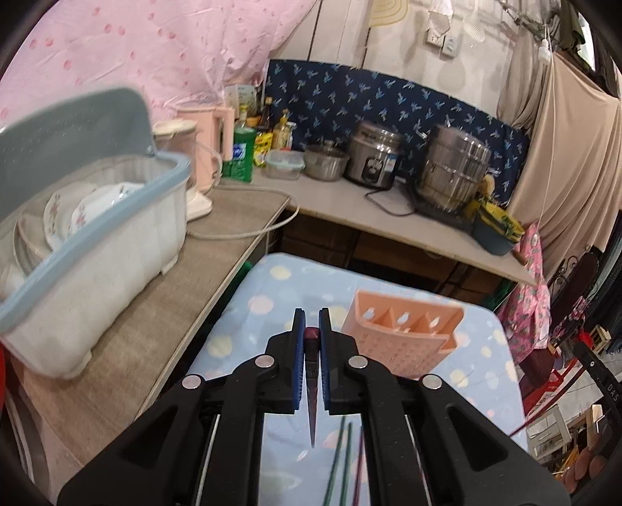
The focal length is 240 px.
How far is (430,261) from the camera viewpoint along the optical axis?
2.755 feet

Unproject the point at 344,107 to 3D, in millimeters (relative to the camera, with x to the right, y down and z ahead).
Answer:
(163, -716, 1024)

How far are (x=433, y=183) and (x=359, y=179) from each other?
305 mm

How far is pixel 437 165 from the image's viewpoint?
30.26 inches

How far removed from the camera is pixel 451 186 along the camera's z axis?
2.528ft

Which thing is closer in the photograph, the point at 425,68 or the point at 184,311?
the point at 184,311

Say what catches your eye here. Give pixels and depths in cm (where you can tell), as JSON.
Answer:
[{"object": "wooden counter", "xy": [163, 311], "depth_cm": 31.4}, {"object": "dark red chopstick", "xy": [312, 393]}, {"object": "pink perforated utensil holder", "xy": [400, 335], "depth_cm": 27.2}, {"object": "white dish bin", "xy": [89, 257]}]

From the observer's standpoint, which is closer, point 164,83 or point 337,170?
point 164,83

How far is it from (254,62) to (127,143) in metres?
0.829

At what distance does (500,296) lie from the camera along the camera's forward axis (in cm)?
85.8

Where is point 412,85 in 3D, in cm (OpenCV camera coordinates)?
(48.0, -79.7, 86.4)

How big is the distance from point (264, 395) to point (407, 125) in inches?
48.94

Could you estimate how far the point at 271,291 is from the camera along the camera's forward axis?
0.482m

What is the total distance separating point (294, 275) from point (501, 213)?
922 millimetres

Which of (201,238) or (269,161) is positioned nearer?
(201,238)

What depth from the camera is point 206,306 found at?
0.346 metres

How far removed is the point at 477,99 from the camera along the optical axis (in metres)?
0.878

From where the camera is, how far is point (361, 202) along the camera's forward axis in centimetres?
83.3
